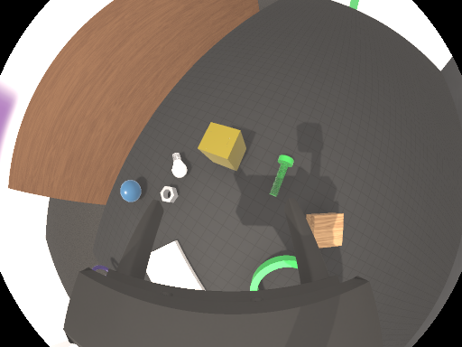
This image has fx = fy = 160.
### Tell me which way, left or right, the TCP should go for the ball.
Left.

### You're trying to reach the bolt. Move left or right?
Right.

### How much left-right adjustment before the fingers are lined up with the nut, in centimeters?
10.6 centimetres to the left.

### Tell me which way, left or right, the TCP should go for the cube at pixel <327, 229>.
Right.

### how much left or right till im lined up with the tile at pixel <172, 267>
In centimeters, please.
9.3 centimetres to the left.

